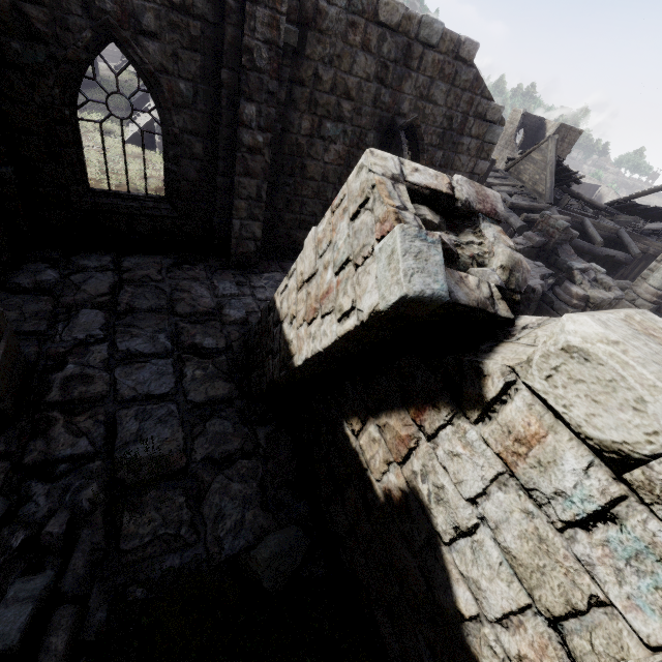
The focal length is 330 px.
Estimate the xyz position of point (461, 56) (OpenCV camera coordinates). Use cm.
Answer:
(321, -673, 811)

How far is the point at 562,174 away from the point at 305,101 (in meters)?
24.9

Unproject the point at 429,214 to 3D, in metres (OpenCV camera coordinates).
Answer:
(0.75, -0.89, 2.52)

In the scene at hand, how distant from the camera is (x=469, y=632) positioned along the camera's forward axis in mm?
2346

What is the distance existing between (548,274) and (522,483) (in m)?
10.3

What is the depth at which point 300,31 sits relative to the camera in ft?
21.7

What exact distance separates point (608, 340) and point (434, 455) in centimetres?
144

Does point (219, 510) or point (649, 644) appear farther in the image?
point (219, 510)

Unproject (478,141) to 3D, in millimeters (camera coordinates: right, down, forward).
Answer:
(4453, -5734, 10000)

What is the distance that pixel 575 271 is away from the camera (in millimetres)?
9562

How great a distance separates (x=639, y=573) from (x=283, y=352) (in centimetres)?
326

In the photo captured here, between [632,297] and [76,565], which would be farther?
[632,297]

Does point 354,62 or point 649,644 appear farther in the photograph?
point 354,62

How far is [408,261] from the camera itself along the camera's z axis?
1.90 meters

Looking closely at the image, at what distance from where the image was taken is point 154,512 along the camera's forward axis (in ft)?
13.3

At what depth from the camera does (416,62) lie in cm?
785

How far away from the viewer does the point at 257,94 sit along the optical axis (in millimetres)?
6566

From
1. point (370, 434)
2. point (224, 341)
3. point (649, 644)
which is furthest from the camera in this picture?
point (224, 341)

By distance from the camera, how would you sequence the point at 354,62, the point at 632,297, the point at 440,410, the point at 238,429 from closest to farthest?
the point at 440,410
the point at 238,429
the point at 354,62
the point at 632,297

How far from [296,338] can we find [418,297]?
6.29ft

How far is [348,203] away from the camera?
2691 millimetres

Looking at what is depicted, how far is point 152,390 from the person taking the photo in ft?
17.4

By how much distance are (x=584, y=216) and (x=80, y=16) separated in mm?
24295
